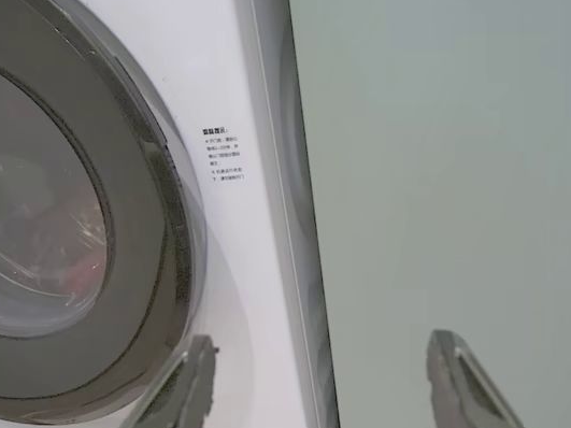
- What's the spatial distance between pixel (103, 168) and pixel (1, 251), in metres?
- 0.205 metres
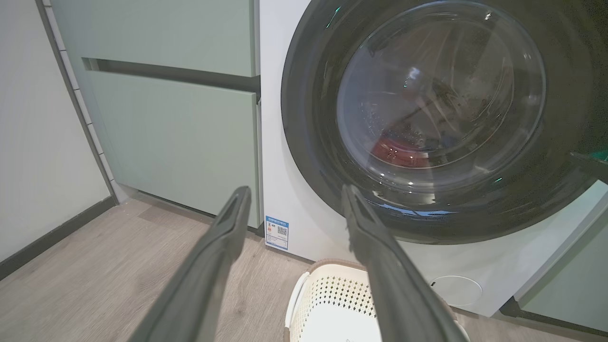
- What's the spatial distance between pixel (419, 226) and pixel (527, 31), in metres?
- 0.333 metres
